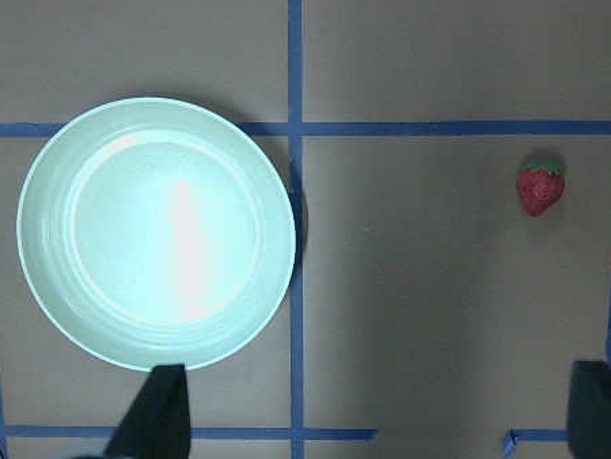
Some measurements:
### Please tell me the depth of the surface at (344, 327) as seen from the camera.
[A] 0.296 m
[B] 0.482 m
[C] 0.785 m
[B] 0.482 m

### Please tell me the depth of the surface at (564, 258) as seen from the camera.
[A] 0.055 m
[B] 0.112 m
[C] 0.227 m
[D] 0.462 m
[D] 0.462 m

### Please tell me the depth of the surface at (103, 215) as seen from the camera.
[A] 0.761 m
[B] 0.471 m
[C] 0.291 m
[B] 0.471 m

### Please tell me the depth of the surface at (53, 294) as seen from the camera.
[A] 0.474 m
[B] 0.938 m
[A] 0.474 m

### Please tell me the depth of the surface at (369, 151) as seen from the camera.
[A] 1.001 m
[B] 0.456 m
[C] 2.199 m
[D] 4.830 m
[B] 0.456 m

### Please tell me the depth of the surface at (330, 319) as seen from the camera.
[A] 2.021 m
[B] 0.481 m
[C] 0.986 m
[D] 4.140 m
[B] 0.481 m

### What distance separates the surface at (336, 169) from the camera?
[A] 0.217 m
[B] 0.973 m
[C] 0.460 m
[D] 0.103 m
[C] 0.460 m

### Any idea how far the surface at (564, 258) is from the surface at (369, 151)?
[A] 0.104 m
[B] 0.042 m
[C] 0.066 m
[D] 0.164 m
[D] 0.164 m

